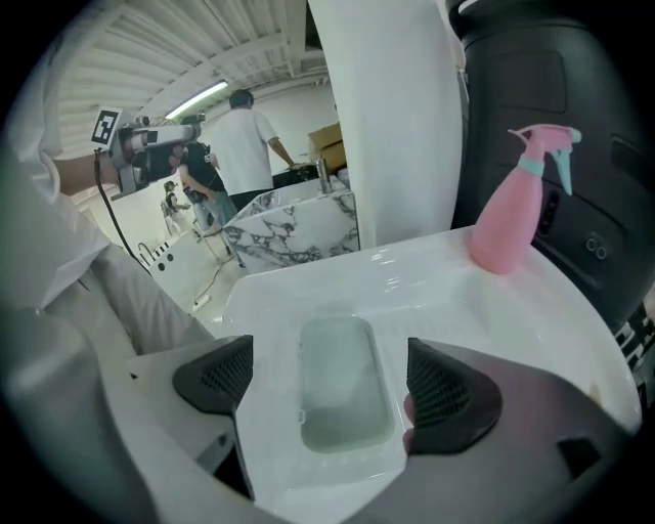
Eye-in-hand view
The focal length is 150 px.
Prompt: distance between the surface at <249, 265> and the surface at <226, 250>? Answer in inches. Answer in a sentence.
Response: A straight line from the surface at <249, 265> to the surface at <226, 250> would be 69.3 inches long.

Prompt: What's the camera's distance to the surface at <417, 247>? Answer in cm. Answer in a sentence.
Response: The z-distance from the camera to the surface at <417, 247> is 21.4 centimeters.

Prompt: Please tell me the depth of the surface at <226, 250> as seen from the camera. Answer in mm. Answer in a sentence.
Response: The surface at <226, 250> has a depth from the camera of 1923 millimeters.

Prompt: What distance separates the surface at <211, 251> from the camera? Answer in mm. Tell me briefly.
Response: The surface at <211, 251> is at a depth of 2054 millimeters.

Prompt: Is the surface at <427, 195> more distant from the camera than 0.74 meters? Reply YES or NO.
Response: NO

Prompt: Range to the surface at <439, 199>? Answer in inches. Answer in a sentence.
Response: The z-distance from the camera to the surface at <439, 199> is 12.9 inches.

